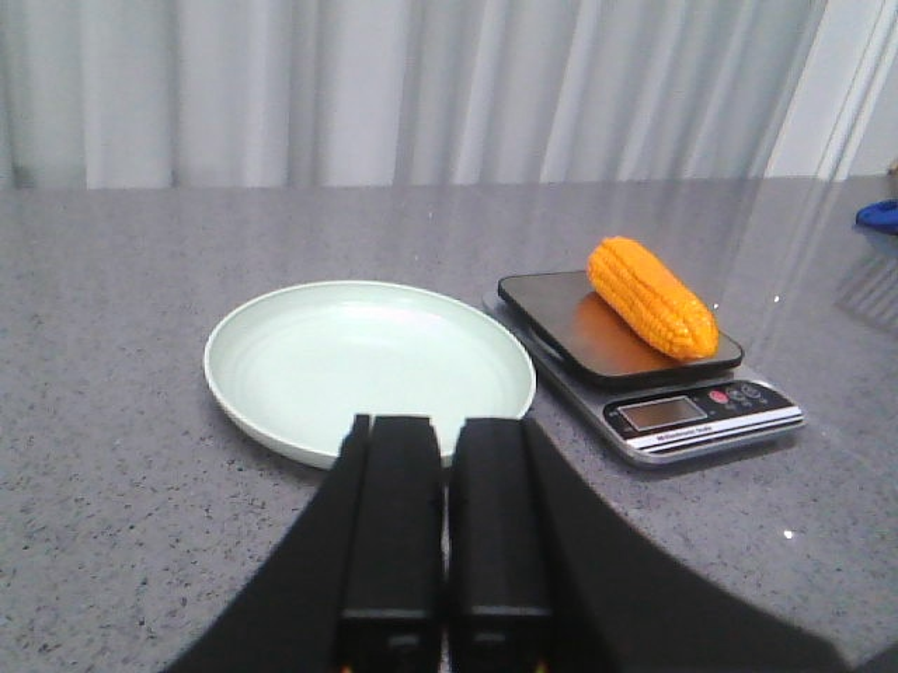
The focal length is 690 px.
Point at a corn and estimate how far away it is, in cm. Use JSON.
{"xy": [632, 279], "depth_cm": 49.4}
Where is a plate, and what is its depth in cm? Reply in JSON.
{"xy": [310, 356], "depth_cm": 45.1}
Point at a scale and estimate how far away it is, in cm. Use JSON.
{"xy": [665, 410], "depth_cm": 42.5}
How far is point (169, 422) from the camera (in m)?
0.380
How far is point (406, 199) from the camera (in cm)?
77.8
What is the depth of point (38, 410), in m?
0.375
